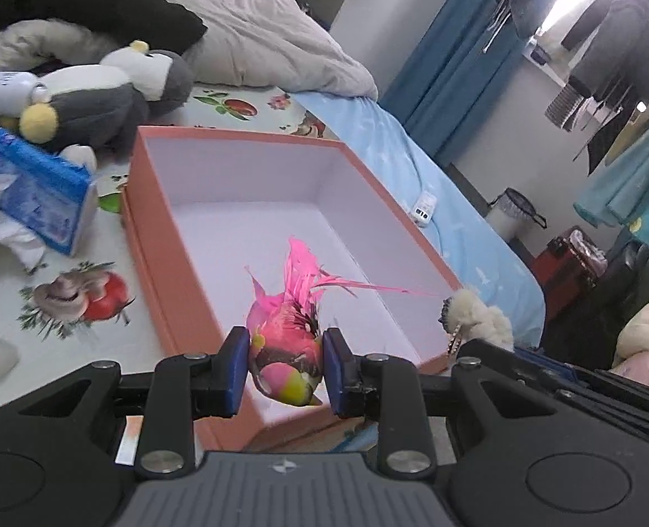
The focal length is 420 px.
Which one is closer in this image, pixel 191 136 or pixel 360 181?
pixel 191 136

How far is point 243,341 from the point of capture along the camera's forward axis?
130mm

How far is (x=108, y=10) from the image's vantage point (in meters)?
0.529

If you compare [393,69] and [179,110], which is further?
[393,69]

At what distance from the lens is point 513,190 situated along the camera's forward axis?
86.63 inches

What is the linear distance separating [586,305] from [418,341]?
1391mm

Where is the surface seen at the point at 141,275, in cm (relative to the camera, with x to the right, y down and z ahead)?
(-19.3, 1.4, 41.2)

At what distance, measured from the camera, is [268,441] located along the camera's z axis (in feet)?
0.943

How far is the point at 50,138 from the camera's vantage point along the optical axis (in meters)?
0.396

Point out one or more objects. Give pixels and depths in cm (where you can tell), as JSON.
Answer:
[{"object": "grey-and-white penguin plush", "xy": [110, 97], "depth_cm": 44.5}, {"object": "blue pack", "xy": [37, 192], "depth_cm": 34.7}, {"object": "pink feathered bird toy", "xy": [288, 348], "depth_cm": 14.1}, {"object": "open orange box", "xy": [199, 281]}]

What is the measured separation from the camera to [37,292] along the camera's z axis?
0.346m

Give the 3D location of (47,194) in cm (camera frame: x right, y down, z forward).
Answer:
(-27.7, -6.7, 34.8)

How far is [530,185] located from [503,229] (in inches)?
13.43

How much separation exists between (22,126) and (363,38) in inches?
82.82

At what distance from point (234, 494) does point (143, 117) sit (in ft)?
1.901

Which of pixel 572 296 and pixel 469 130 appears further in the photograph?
pixel 469 130

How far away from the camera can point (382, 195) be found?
0.548 meters

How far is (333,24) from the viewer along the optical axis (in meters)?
1.893
